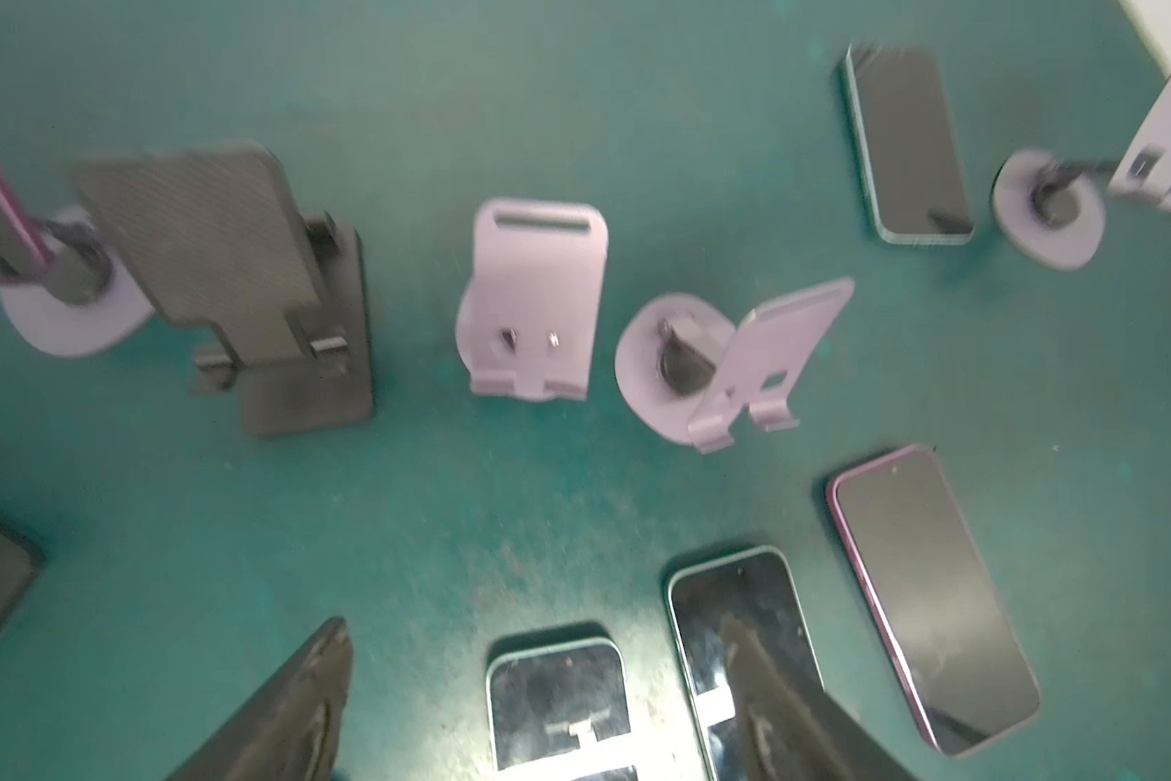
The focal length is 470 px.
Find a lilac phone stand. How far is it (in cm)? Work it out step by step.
Pixel: (527, 314)
Edge pixels: (516, 397), (543, 202)
Apparent size = sqrt((543 - 516)^2 + (397 - 202)^2) = 197 px
Physical size: about 8.7 cm
Depth = focal length * physical size / apparent size = 470 * 8.7 / 197 = 20.8 cm
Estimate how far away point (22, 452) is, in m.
0.249
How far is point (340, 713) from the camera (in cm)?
9.0
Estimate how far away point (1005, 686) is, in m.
0.260
